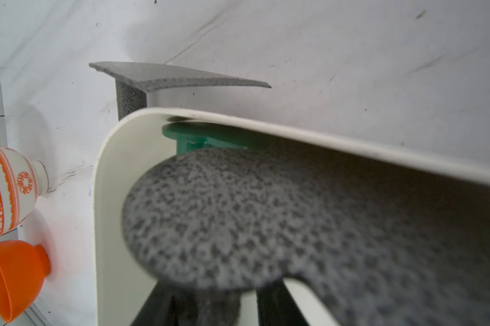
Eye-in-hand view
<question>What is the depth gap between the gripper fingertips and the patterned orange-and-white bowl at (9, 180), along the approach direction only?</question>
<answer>0.148 meters ahead.</answer>
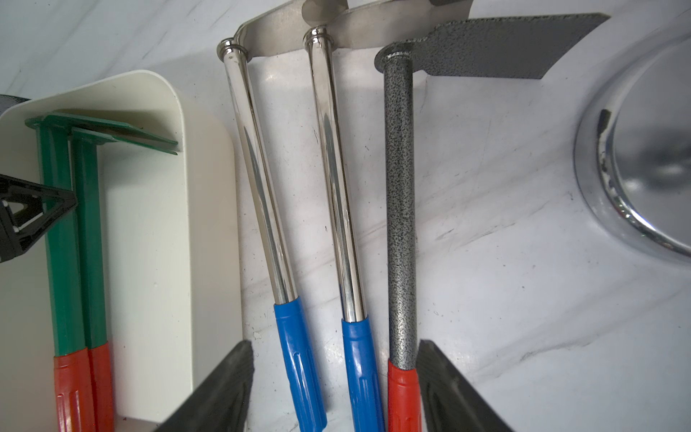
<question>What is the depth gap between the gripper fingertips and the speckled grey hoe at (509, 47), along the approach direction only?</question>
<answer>0.130 meters ahead.</answer>
